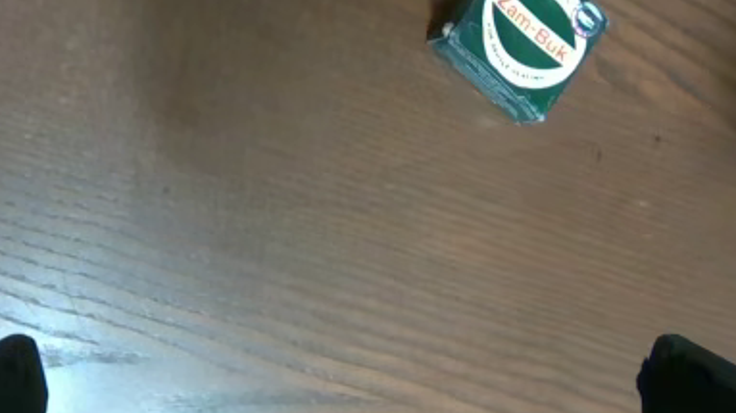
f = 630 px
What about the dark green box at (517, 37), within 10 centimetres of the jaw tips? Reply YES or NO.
NO.
